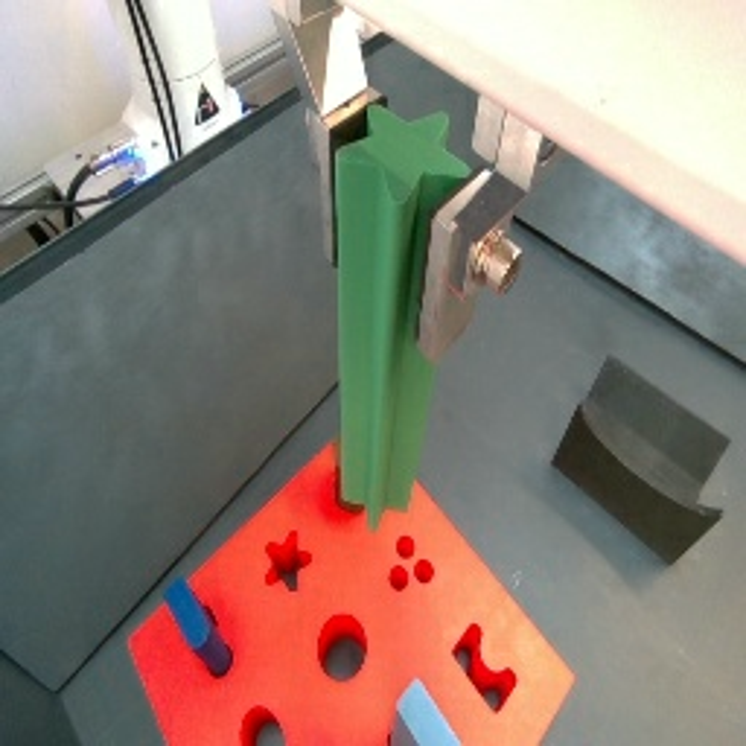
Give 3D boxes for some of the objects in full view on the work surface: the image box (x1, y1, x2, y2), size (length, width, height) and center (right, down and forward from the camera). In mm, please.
- black curved block: [554, 358, 729, 562], [119, 111, 65], [255, 51, 431] mm

